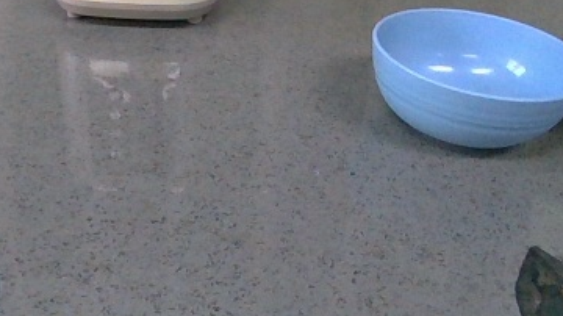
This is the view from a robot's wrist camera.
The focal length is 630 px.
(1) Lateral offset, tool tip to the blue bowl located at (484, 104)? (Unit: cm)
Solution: 15.5 cm right
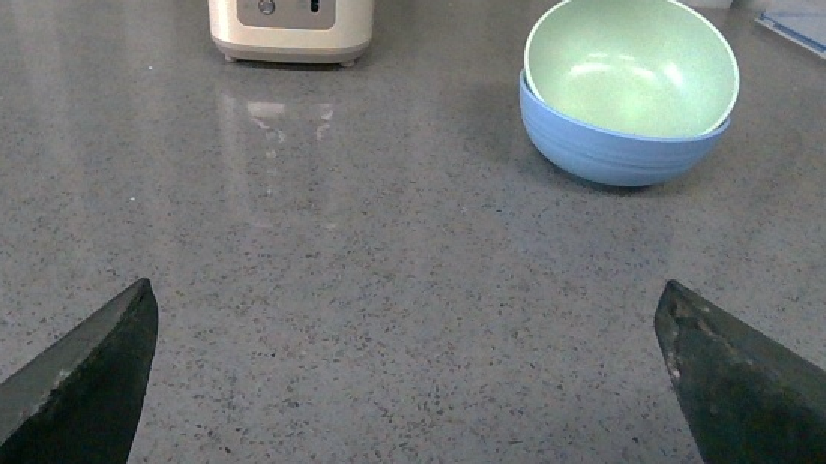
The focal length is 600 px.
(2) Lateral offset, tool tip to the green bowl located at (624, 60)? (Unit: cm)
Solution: 19.5 cm right
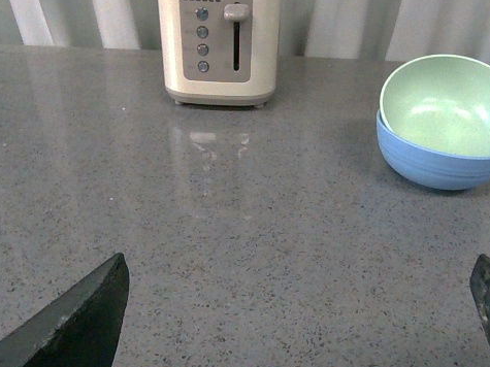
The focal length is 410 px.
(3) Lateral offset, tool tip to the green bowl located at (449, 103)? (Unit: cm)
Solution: 19.5 cm right
